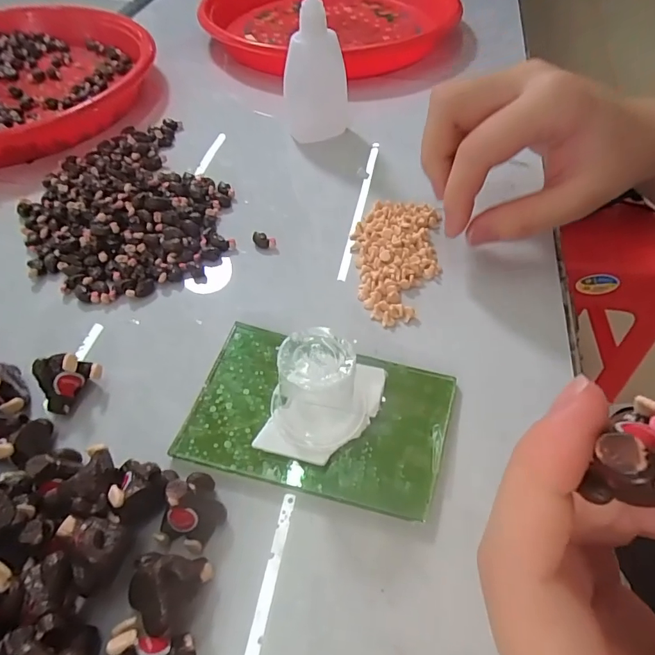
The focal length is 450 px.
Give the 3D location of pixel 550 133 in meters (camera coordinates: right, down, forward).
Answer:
(0.098, -0.085, 0.198)

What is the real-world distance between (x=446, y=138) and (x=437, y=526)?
0.172m

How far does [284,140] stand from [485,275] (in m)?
0.171

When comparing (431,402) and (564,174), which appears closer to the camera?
(431,402)

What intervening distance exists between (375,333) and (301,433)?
6.6cm

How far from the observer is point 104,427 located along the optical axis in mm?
189

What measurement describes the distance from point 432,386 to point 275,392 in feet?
0.222

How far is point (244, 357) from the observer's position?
0.205 metres

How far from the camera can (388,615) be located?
14.7 centimetres

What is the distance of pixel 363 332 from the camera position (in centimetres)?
21.9

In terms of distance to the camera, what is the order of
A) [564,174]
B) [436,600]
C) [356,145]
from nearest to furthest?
[436,600]
[564,174]
[356,145]

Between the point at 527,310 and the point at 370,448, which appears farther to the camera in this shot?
the point at 527,310

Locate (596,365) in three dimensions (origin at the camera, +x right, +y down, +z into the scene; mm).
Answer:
(492, 70, 821)

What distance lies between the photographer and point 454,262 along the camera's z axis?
247 millimetres

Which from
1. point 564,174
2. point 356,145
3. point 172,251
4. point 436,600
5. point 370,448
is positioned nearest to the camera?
point 436,600

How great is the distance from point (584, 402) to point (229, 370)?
0.479 feet

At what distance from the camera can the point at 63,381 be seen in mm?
187

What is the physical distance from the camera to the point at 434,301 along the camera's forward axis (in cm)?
23.1

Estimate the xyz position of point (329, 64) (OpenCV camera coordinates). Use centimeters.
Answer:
(0.1, -17.5, 29.9)

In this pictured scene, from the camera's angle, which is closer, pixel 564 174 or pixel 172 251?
pixel 564 174

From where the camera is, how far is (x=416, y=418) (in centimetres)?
18.6

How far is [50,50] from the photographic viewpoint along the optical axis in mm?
404

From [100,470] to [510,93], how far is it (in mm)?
231
